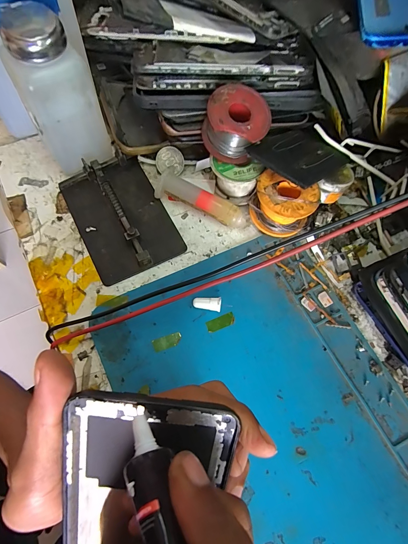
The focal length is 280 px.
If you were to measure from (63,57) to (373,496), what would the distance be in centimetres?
37.4

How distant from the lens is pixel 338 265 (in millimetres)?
260

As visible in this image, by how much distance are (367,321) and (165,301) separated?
0.562 ft

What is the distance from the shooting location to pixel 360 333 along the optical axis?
0.231 metres

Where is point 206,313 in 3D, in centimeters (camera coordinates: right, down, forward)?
(0.2, 3.8, 22.8)

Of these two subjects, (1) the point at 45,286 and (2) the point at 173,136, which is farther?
(2) the point at 173,136

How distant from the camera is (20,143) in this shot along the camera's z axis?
0.993 ft

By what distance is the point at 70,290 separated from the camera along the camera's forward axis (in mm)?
232

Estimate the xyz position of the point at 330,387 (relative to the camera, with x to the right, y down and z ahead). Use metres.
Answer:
(0.097, 0.092, 0.206)

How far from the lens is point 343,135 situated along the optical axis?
28.2 centimetres

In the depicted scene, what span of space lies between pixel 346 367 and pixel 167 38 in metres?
0.321

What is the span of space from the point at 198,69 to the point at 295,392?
0.271m

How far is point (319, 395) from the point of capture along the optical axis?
8.02 inches

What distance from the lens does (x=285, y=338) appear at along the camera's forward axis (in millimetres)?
223

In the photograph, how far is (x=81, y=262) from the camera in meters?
0.243

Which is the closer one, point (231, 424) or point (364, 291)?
point (231, 424)

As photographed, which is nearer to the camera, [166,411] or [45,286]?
[166,411]

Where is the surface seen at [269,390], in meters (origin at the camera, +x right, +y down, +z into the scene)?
(0.050, 0.094, 0.204)

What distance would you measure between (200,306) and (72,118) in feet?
0.603

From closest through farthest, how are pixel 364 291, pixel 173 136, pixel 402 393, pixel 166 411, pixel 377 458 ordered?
pixel 166 411, pixel 377 458, pixel 402 393, pixel 364 291, pixel 173 136

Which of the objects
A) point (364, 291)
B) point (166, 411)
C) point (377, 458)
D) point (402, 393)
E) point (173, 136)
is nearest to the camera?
point (166, 411)

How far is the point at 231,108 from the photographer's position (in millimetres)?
252

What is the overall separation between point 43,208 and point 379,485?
1.157ft
